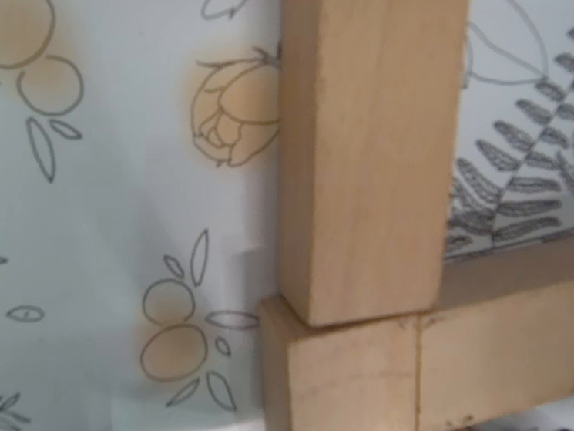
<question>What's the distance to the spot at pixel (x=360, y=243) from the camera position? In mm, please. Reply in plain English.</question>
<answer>Estimated at 88mm.</answer>
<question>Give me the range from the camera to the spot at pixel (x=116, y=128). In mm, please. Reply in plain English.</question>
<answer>80mm or so.</answer>
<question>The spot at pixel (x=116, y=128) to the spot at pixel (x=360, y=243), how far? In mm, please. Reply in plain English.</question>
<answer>Estimated: 43mm.</answer>
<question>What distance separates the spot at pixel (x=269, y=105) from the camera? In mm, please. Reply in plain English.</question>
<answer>I'd estimate 90mm.</answer>
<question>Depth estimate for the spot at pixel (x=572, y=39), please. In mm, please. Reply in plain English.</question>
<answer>Depth: 110mm.</answer>
